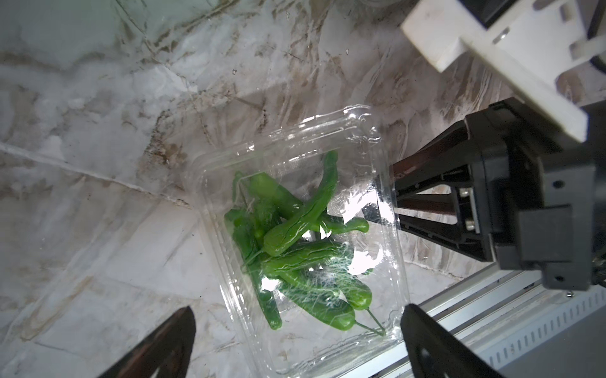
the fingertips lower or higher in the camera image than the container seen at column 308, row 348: higher
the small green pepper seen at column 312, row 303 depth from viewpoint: 17 centimetres
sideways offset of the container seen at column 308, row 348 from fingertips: right 1 centimetre
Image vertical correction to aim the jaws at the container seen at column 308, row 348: down
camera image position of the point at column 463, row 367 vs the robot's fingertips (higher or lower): lower
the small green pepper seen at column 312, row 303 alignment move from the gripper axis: right 1 centimetre, down 6 centimetres
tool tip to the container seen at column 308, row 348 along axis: 7 centimetres
